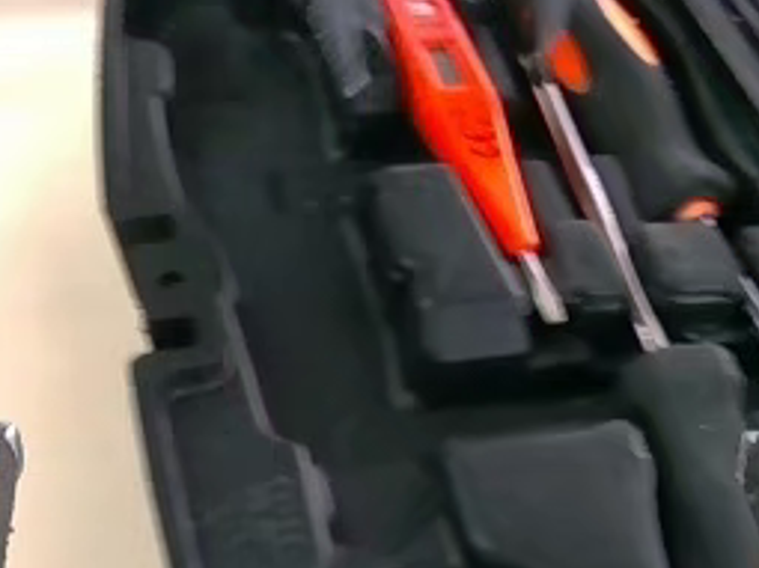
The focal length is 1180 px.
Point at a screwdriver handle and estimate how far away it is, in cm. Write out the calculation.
Pixel: (632, 120)
Opposite edges: (585, 130), (667, 81)
Size in the image = sqrt((667 - 585)**2 + (130 - 81)**2) = 96 px
Physical size ~ 2.0 cm
Depth = focal length * physical size / size in the image = 1180 * 2.0 / 96 = 24.6 cm
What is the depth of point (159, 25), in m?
0.262
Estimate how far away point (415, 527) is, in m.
0.196
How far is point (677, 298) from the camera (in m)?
0.219
